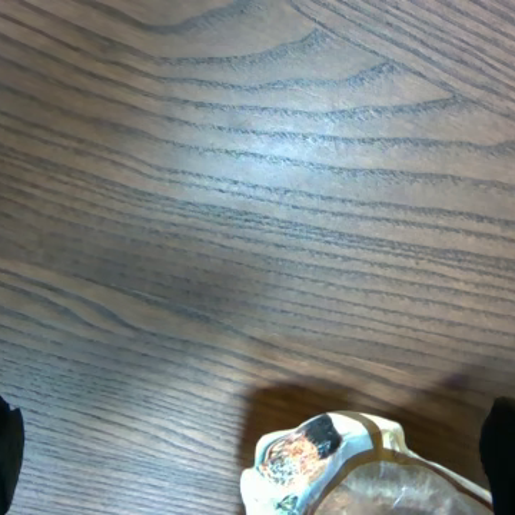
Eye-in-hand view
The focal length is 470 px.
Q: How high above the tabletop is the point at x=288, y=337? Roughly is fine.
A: 0 mm
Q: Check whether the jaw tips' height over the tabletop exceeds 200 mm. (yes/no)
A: No
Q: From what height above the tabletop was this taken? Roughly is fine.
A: 183 mm
